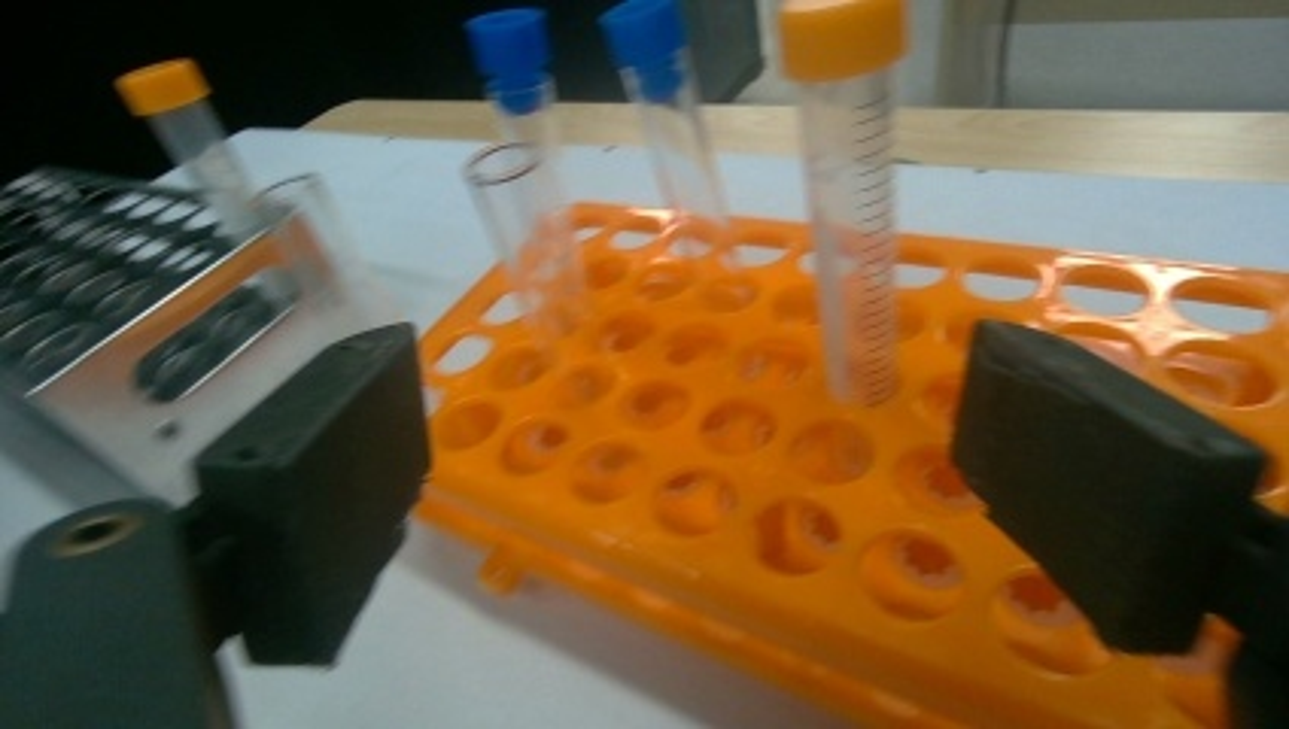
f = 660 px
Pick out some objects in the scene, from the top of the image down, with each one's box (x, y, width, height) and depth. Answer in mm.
- blue-capped test tube: [599, 0, 128, 240], 142 mm
- open glass test tube: [778, 0, 128, 407], 106 mm
- blue-capped test tube: [465, 9, 94, 152], 147 mm
- orange-capped plastic tube: [116, 58, 94, 57], 207 mm
- open glass test tube: [465, 143, 119, 203], 129 mm
- orange test tube rack: [416, 204, 873, 522], 150 mm

